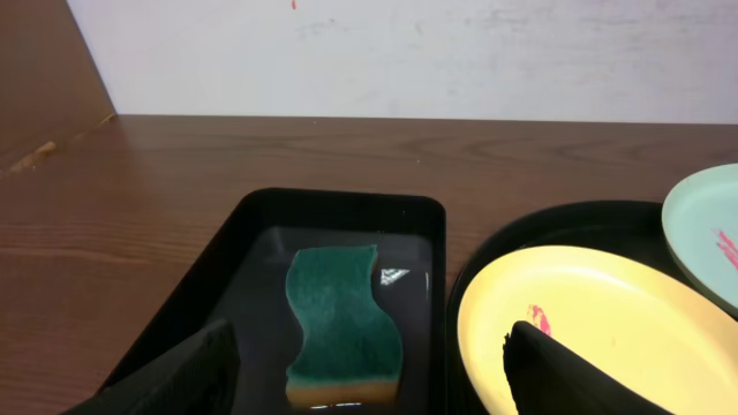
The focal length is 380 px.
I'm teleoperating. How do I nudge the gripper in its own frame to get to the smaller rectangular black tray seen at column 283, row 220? left 3.5 inches / down 4.1 inches / forward 10.2 inches
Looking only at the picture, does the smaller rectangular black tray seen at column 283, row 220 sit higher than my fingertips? yes
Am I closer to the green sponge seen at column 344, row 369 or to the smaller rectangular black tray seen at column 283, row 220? the green sponge
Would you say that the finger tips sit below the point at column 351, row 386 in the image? no
